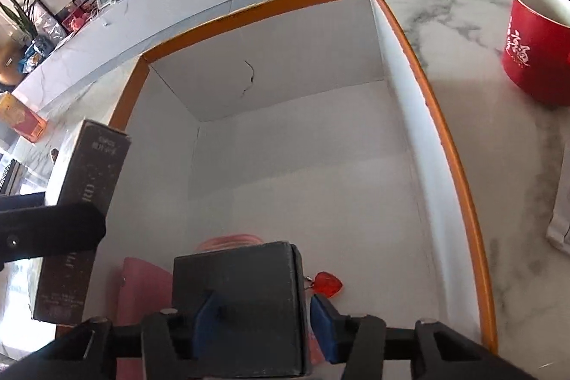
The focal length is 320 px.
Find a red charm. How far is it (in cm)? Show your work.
Pixel: (325, 284)
Edges: (313, 278), (338, 291)
Apparent size = √((338 − 313)² + (291 − 278)²) = 28 px
True size ≈ 1.9 cm
Depth = focal length × true size ÷ apparent size = 320 × 1.9 ÷ 28 = 21.7 cm
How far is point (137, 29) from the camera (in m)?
1.473
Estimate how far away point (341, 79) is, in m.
0.263
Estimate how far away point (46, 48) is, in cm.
154.2
